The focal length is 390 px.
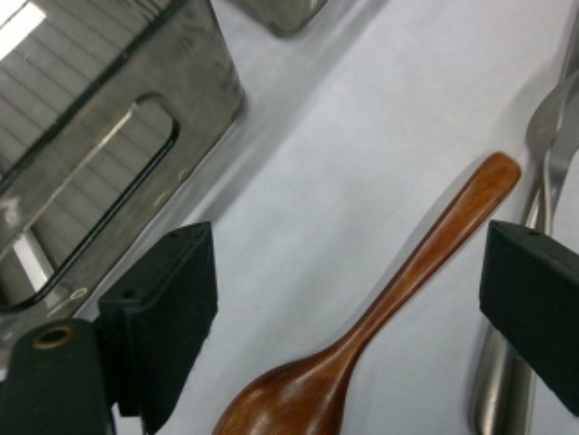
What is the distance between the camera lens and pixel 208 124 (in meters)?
0.162

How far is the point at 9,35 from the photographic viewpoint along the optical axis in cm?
20.0

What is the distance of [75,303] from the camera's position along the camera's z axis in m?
0.166

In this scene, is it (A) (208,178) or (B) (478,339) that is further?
(A) (208,178)

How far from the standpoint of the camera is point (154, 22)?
0.107m

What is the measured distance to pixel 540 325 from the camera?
75mm

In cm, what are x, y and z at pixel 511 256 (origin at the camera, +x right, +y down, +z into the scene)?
(4.9, 0.9, 8.4)

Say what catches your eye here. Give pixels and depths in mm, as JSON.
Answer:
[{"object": "wooden spoon", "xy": [388, 307], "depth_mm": 158}]

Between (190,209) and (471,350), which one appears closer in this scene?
(471,350)

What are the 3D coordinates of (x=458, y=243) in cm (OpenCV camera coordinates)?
(7.1, 1.1, 15.8)

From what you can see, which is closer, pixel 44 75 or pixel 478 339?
pixel 478 339

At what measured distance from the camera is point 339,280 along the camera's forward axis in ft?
0.541

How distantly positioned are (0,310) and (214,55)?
10.8 centimetres

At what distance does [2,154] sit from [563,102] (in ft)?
0.823

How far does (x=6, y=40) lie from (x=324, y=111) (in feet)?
0.519

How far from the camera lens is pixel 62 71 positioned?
19.3cm

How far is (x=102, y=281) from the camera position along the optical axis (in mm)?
173

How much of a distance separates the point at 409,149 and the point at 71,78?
0.161m
